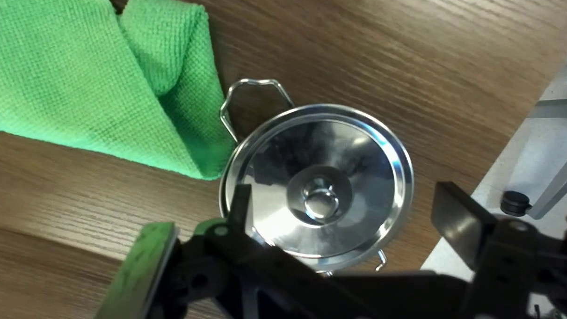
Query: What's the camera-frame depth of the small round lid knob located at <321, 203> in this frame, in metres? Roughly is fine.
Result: The z-distance from the camera to the small round lid knob located at <321, 203> is 0.18 metres.
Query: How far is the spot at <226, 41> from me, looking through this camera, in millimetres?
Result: The spot at <226, 41> lies at roughly 182 millimetres from the camera.
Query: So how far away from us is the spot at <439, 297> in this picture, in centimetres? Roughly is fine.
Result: The camera sees the spot at <439, 297> at a depth of 9 centimetres.
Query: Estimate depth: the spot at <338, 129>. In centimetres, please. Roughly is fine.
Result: The distance between the lens and the spot at <338, 129> is 17 centimetres.
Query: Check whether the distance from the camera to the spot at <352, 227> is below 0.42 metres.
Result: Yes.
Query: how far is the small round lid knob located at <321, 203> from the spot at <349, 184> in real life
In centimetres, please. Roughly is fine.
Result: The estimated distance from the small round lid knob located at <321, 203> to the spot at <349, 184> is 2 centimetres.
